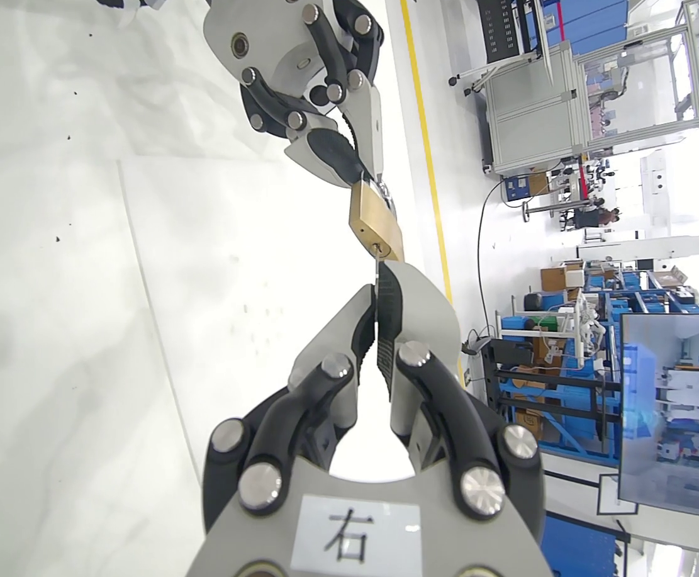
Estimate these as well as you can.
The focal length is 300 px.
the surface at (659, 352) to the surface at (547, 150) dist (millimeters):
1651
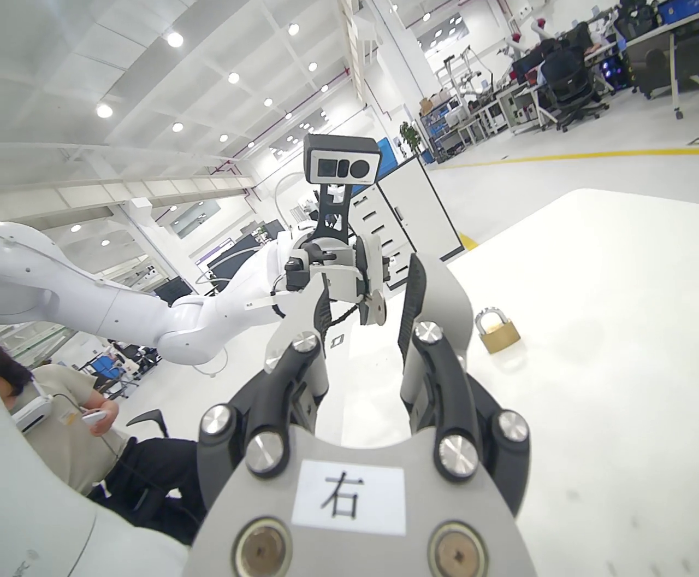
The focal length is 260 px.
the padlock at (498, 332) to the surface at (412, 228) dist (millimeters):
2037
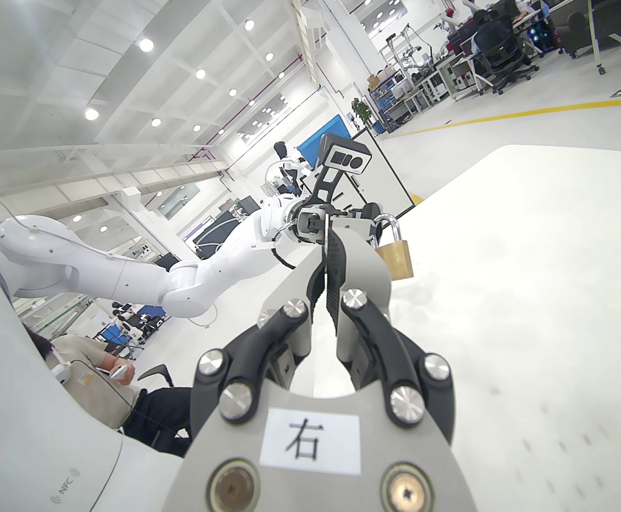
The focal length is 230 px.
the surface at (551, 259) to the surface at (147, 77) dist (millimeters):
4900
